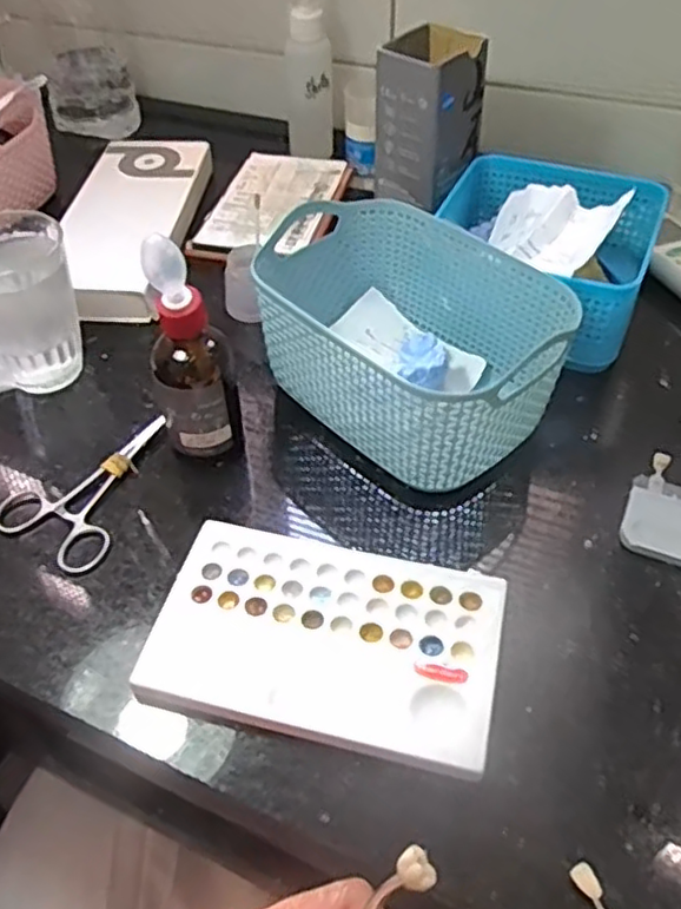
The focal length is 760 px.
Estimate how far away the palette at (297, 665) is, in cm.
34.9
